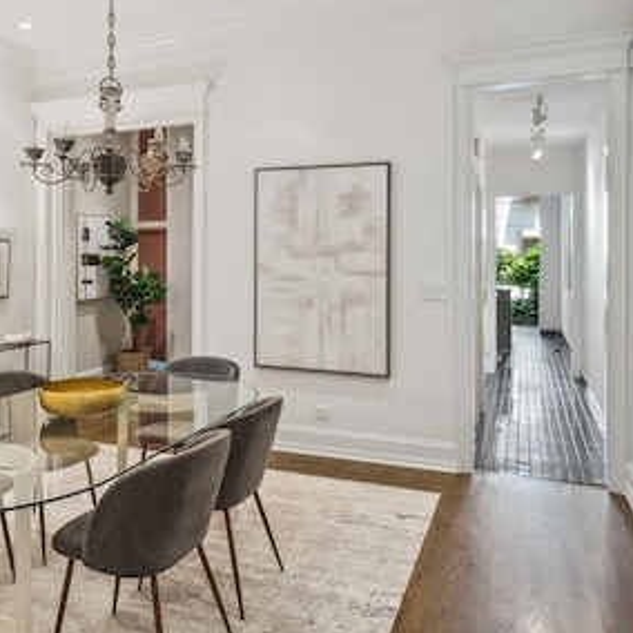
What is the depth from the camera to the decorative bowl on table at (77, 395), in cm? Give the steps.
Opposite edges: (39, 402), (126, 392)
True size across the view: about 36.1 cm
Apparent size = sqrt((126 - 39)^2 + (402 - 392)^2) = 88 px
Focal length: about 720 px
Depth = focal length * true size / apparent size = 720 * 36.1 / 88 = 295.4 cm
